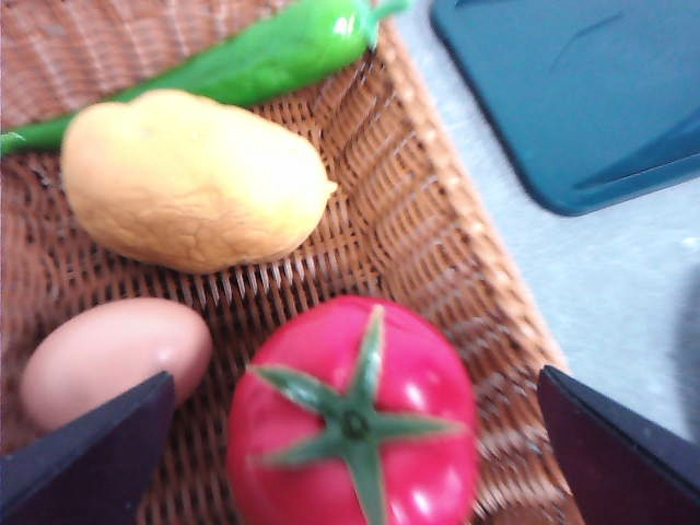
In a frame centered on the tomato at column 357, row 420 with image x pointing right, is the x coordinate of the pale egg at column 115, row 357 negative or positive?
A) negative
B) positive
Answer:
A
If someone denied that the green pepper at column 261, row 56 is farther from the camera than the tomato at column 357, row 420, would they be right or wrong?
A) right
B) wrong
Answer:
B
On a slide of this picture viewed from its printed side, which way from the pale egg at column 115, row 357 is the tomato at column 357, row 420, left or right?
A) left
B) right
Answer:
B
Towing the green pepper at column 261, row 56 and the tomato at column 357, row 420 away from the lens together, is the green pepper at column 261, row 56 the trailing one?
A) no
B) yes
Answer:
A
